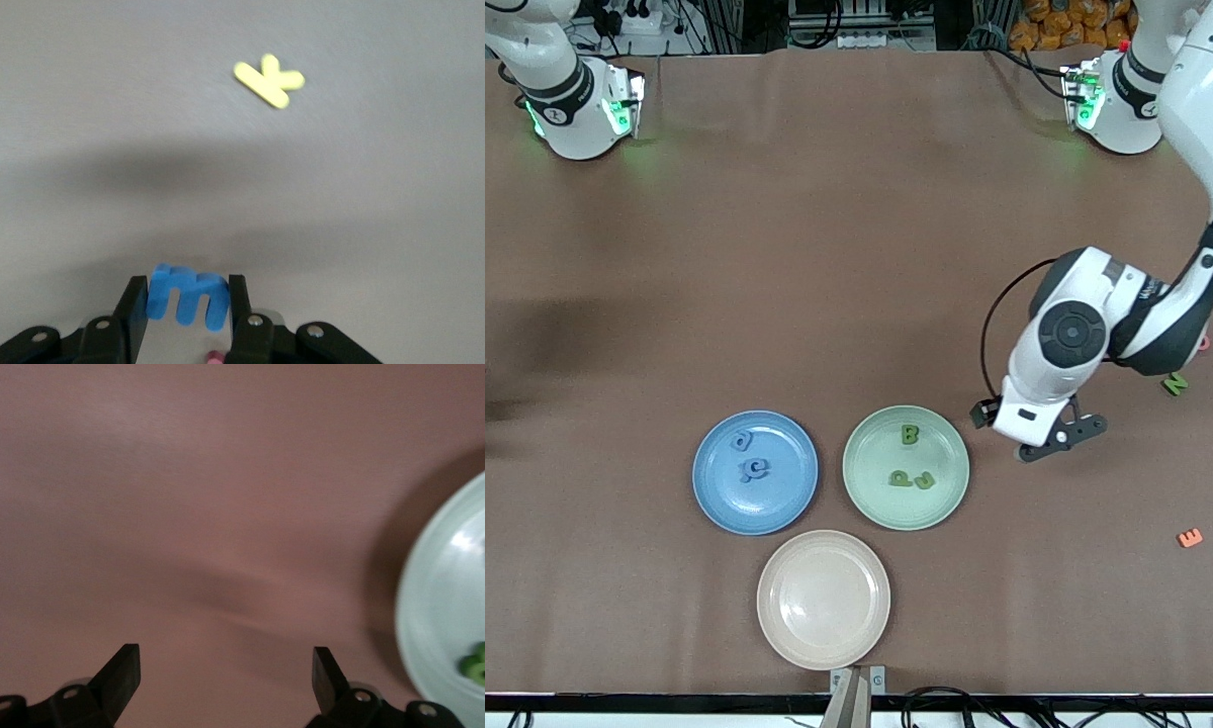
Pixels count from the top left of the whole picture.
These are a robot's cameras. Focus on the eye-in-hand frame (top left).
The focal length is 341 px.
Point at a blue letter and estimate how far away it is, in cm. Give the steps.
Position in the image: (186, 294)
Endpoints: (183, 325), (194, 270)
Span in pixels = √((194 − 183)² + (325 − 270)²) = 56 px
True span ≈ 2.6 cm
Distance from the camera = focal length × true span / span in pixels = 341 × 2.6 / 56 = 15.8 cm
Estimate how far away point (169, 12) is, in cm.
18.3
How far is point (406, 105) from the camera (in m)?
0.188
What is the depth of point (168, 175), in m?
0.194
